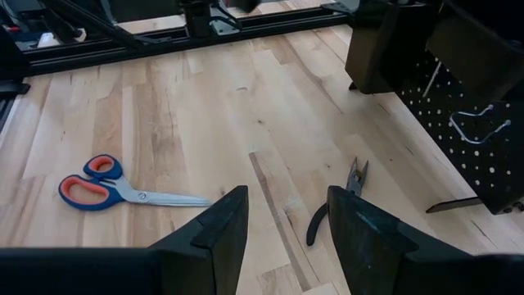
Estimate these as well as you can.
Input: Which side of the frame, right or left, would you cut away to lose the dark-handled pliers near x=357, y=175 while keeping the orange-handled scissors near x=108, y=183?
Output: right
Input: Would choosing the orange-handled scissors near x=108, y=183 be an error if the request was for whichever of the orange-handled scissors near x=108, y=183 and the dark-handled pliers near x=357, y=175 is further left in the image?
Output: no
